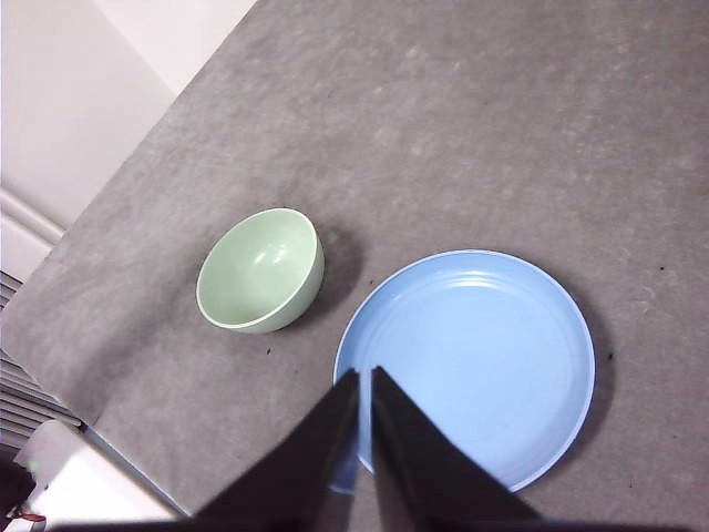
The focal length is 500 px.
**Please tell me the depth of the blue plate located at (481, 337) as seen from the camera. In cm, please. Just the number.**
40.6

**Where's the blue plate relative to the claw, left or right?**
right

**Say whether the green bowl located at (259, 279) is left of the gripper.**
yes

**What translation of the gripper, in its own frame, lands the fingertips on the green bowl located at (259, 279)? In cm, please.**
left by 11.3, down by 13.9, forward by 39.5

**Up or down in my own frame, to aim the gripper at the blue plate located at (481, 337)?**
down

